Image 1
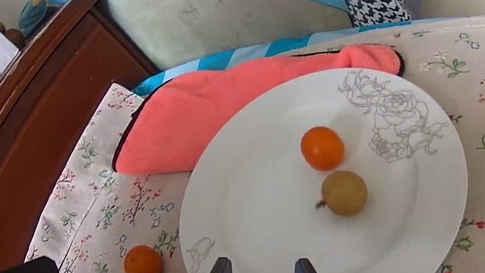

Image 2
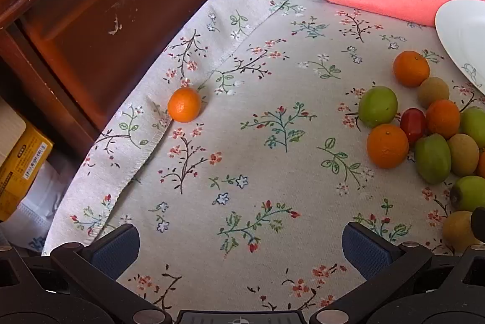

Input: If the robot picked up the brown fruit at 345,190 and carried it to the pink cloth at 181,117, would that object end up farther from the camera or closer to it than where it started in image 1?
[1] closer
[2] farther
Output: 2
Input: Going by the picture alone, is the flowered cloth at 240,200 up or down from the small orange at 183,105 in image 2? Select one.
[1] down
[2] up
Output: 1
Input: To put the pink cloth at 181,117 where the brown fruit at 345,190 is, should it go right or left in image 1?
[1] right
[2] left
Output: 1
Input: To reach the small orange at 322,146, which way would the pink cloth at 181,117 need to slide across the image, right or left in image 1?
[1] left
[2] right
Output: 2
